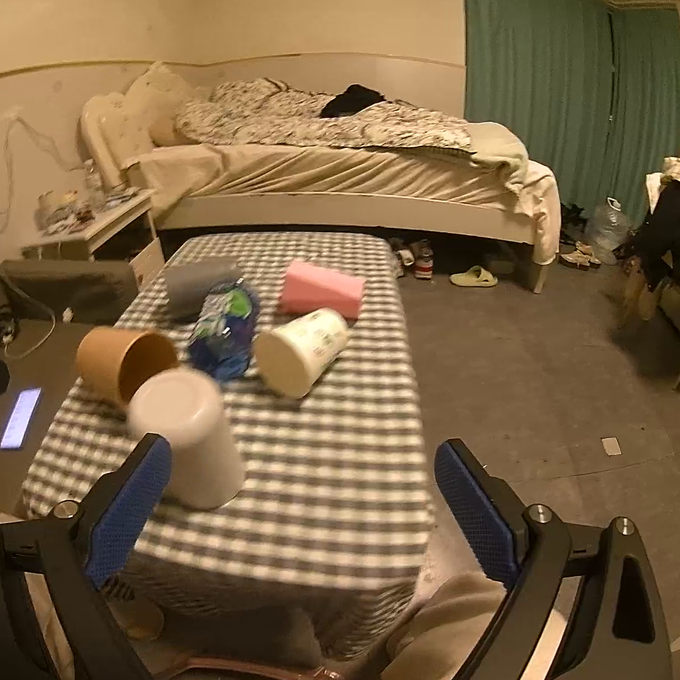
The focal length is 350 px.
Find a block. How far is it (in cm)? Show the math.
Pixel: (321, 288)
Edges: (283, 285), (363, 295)
Span in pixels = sqrt((363 - 283)^2 + (295 - 285)^2) = 81 px
Real span: about 9.7 cm
Distance = focal length * real span / span in pixels = 350 * 9.7 / 81 = 41.9 cm
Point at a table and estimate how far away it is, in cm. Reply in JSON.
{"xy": [316, 503], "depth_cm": 25.7}
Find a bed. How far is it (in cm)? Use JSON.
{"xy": [333, 178], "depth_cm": 126.2}
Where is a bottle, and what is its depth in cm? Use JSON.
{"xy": [224, 330], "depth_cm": 32.8}
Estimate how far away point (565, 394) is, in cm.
93.4
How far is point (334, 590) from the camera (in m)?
0.204
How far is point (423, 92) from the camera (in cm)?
204.8
